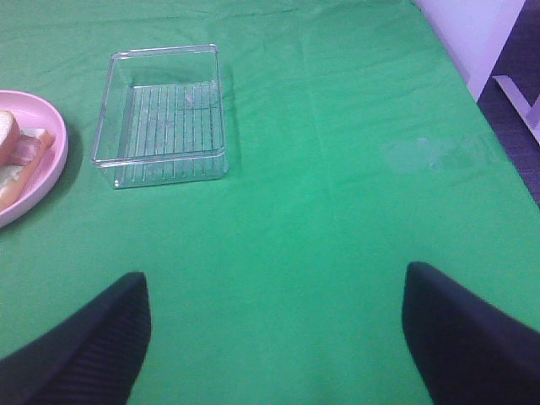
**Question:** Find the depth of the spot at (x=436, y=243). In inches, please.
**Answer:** 15.9 in

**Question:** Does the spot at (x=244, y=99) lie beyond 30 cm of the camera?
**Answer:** yes

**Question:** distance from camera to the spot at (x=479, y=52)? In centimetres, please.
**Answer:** 58.3 cm

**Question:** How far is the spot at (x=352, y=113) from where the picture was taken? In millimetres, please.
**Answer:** 524 mm

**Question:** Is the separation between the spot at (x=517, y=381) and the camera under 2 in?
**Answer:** no

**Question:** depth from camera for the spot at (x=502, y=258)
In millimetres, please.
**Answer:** 394 mm

